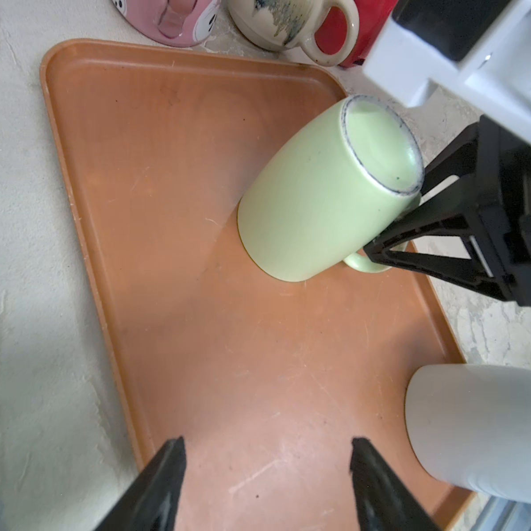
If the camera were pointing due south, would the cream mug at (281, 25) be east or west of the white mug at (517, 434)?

east

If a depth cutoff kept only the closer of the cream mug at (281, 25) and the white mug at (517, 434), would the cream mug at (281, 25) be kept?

no

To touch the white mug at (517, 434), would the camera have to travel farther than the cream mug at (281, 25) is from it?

no

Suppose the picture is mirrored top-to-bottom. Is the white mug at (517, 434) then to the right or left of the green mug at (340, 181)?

right

